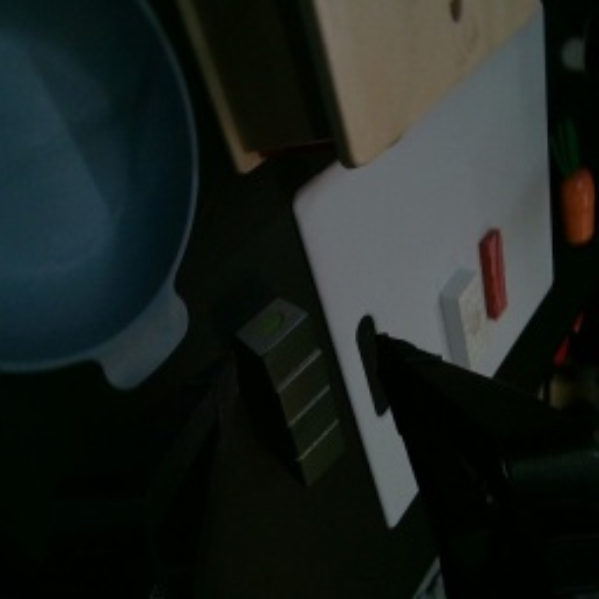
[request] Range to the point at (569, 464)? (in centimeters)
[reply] The point at (569, 464) sits about 7.2 cm away.
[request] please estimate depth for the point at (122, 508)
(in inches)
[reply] It's roughly 2.7 in from the lens.
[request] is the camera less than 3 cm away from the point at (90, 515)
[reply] No
